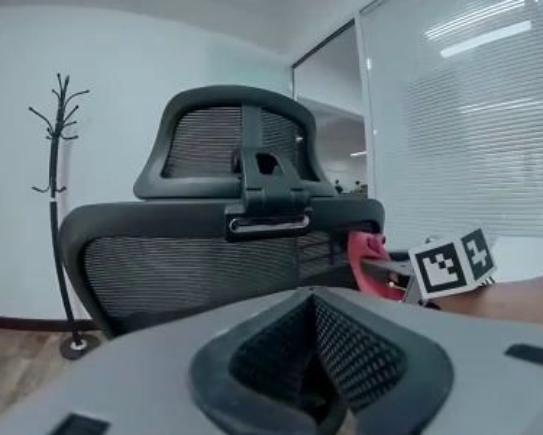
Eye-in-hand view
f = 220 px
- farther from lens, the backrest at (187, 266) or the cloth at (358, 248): the cloth
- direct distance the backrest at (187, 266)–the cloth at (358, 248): 27.4 centimeters
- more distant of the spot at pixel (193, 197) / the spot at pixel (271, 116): the spot at pixel (271, 116)
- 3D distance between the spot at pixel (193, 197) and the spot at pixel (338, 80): 165.0 centimeters
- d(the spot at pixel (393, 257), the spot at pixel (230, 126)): 35.4 centimeters
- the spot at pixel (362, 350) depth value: 7.3 centimeters
